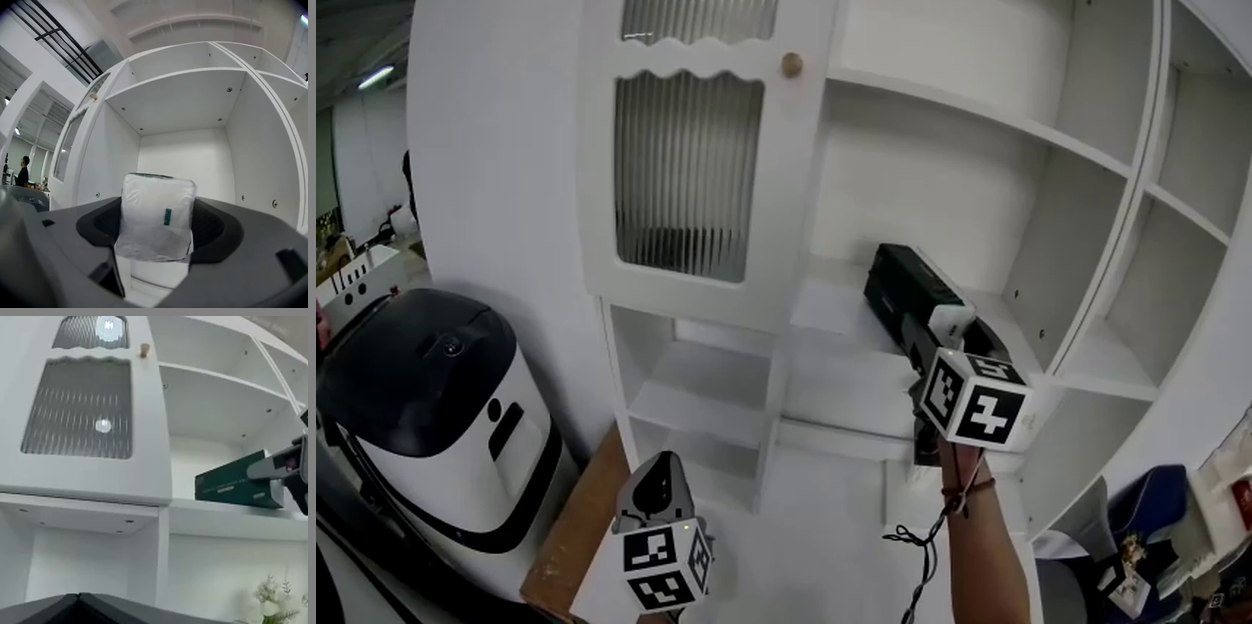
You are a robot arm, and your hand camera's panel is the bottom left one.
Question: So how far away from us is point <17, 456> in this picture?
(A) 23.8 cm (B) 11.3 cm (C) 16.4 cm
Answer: (A)

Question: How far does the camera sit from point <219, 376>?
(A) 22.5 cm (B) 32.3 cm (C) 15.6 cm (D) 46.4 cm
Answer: (D)

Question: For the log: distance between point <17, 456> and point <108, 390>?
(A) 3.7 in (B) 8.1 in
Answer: (B)

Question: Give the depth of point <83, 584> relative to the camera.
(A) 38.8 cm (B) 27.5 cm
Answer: (A)

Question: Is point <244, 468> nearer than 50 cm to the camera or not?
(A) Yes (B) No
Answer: (A)

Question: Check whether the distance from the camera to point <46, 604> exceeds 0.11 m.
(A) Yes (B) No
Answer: (B)

